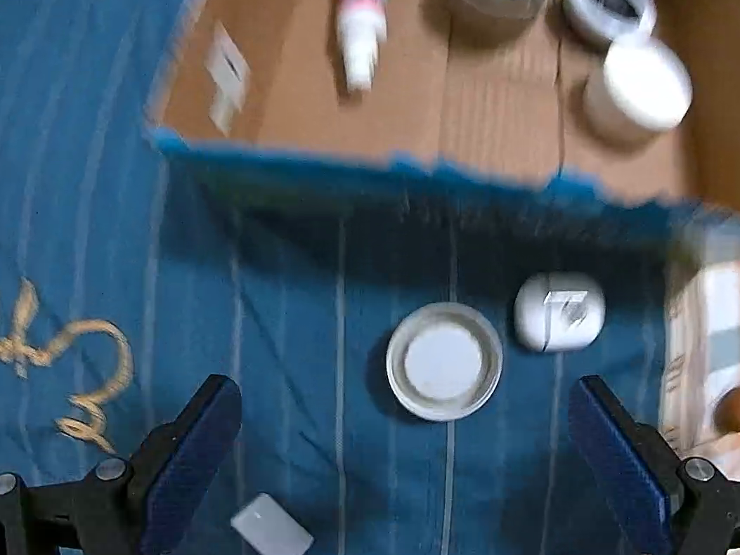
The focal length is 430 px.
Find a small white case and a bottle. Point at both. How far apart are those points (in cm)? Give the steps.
Small white case: at (556, 310), depth: about 24.6 cm
Bottle: at (362, 3), depth: about 24.8 cm
Gap in the image plane: about 23.0 cm
Depth gap = 24.8 - 24.6 = 0.2 cm
Distance = sqrt(gap in the image plane^2 + depth gap^2) = sqrt(23.0^2 + 0.2^2) = 23.0 cm
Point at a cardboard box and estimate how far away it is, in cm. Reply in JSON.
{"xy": [469, 116], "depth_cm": 27.4}
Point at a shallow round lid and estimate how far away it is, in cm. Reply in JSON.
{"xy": [444, 362], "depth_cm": 24.0}
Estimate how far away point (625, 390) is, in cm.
25.6
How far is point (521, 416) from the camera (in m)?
0.253
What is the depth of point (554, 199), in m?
0.160
